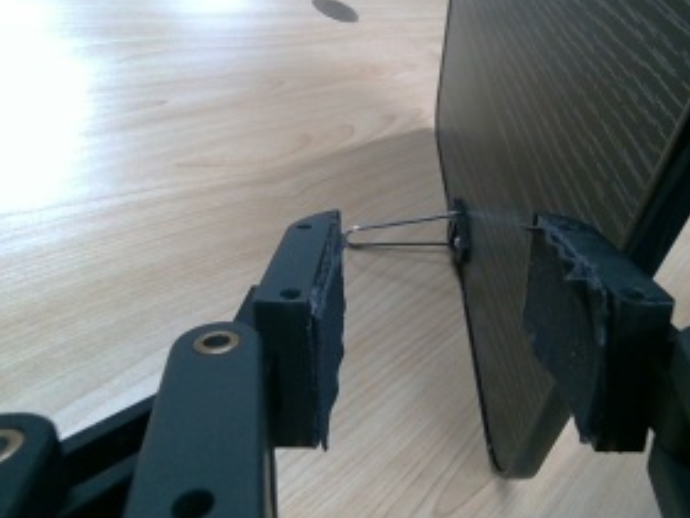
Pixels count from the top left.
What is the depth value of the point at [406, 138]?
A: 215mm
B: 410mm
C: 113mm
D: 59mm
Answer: B
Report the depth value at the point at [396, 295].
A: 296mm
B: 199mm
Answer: A
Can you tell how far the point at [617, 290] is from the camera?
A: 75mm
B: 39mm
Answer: A
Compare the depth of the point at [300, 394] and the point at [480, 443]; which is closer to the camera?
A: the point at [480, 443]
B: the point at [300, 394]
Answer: B
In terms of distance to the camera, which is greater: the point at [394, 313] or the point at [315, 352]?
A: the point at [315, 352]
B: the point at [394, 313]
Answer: B
